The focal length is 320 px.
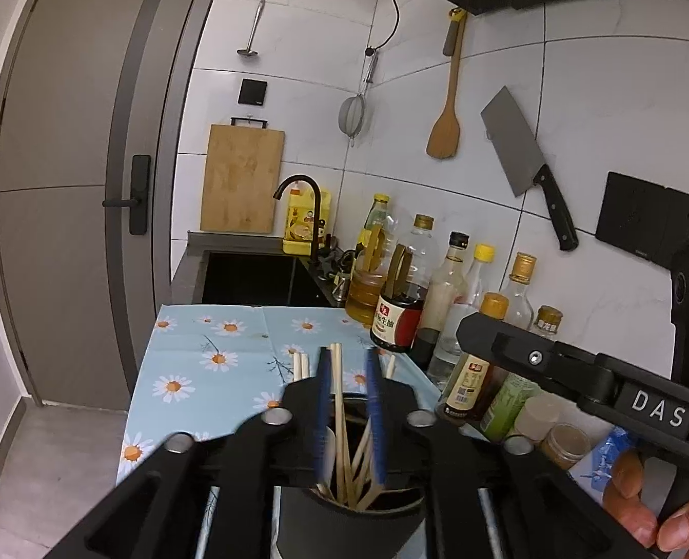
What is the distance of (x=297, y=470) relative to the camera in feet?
0.218

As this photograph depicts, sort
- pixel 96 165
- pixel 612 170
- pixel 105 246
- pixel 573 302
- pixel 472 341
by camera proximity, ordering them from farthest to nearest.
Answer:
1. pixel 105 246
2. pixel 96 165
3. pixel 573 302
4. pixel 612 170
5. pixel 472 341

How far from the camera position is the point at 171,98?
32.51 inches

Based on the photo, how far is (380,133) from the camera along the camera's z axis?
0.858 metres

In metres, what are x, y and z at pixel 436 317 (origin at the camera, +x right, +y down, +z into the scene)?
(0.156, 0.065, 0.522)

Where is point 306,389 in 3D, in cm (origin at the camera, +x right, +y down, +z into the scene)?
(-1.2, 3.5, 9.6)

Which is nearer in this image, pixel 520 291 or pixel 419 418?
pixel 419 418

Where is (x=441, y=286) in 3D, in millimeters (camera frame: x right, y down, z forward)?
(162, 12, 512)

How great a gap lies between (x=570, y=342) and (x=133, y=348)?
1.433 m

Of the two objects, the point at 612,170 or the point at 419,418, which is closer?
the point at 419,418

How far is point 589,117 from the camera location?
0.292 meters

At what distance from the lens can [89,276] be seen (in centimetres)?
93.6

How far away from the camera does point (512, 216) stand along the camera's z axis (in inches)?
17.52

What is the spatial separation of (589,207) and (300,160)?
944mm

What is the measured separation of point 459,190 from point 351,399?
1.573ft

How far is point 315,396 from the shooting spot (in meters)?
0.091

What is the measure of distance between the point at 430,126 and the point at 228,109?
68.3cm

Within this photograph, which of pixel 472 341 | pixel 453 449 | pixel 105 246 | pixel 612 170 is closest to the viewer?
pixel 453 449

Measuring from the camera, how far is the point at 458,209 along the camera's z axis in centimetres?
56.6

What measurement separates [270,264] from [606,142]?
3.259 feet

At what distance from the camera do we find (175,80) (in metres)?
0.804

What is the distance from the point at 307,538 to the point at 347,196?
40.88 inches
